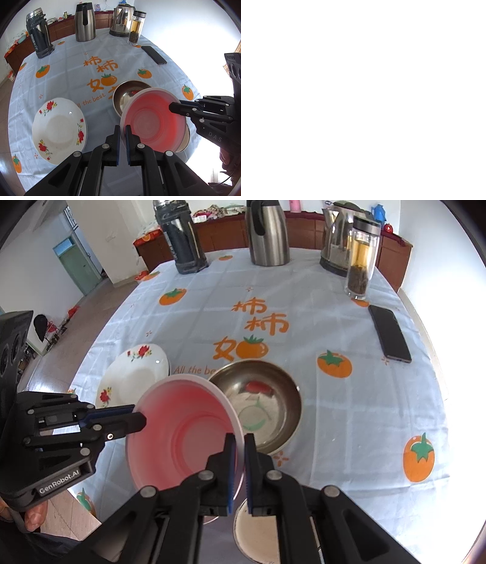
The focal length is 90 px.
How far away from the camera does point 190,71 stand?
0.95m

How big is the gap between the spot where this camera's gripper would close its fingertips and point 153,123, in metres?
0.07

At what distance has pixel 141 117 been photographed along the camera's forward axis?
0.563ft

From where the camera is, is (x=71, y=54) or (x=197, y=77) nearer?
(x=71, y=54)

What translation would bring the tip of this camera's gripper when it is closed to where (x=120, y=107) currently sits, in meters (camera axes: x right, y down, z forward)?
(-0.003, -0.025, 0.104)

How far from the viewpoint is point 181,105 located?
0.406 feet

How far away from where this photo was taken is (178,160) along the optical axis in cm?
5.2

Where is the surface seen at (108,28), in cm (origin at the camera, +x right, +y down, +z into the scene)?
(-10.1, -60.3, 56.0)

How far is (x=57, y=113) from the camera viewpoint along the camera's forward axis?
220 mm

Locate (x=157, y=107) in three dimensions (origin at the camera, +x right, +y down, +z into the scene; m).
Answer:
(0.068, 0.007, 0.166)

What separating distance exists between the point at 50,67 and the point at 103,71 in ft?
0.89

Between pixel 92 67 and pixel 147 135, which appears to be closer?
pixel 147 135

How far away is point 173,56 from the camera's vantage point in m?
1.20

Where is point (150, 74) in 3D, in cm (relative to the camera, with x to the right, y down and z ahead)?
(12.0, -12.3, 35.9)

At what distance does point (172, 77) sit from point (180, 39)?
3.888ft

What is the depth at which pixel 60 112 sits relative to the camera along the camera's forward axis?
0.22 m

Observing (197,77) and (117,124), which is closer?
(117,124)

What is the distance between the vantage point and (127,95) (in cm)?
25.6

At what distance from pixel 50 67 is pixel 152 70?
47.7 centimetres

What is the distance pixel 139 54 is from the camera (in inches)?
16.42

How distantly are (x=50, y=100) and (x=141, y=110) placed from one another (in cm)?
24.4

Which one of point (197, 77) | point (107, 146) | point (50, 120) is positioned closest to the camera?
point (107, 146)

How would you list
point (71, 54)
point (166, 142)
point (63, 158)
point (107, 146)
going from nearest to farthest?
point (107, 146)
point (166, 142)
point (63, 158)
point (71, 54)

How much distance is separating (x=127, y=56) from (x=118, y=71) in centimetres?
11.8

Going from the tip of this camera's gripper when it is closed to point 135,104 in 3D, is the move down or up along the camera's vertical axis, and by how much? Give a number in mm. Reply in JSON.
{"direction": "up", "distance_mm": 34}

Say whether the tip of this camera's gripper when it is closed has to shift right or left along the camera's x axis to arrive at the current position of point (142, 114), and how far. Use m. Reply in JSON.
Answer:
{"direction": "right", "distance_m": 0.041}

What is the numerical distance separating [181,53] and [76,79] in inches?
56.30
